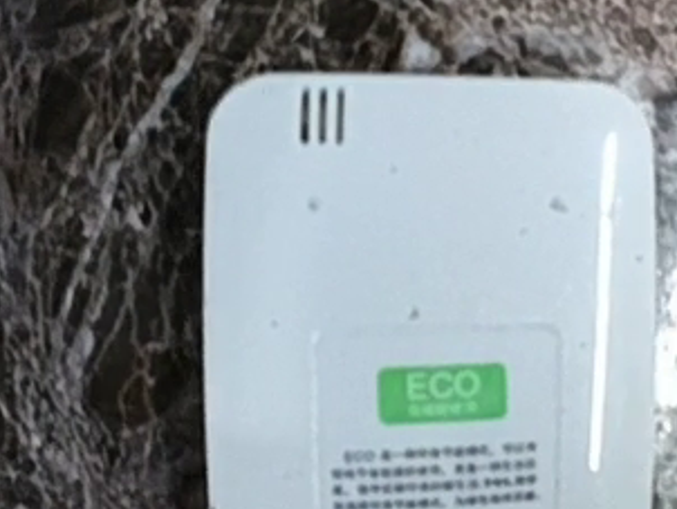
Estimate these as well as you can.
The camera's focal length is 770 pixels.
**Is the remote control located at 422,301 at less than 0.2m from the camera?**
yep

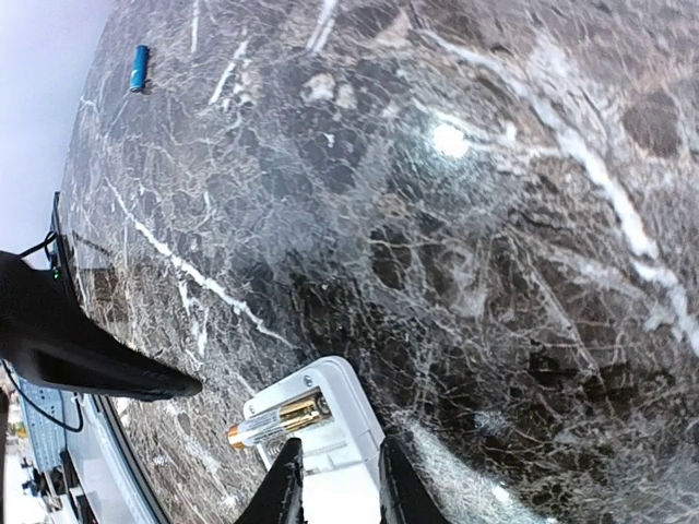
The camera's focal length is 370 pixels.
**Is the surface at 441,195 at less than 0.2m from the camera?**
yep

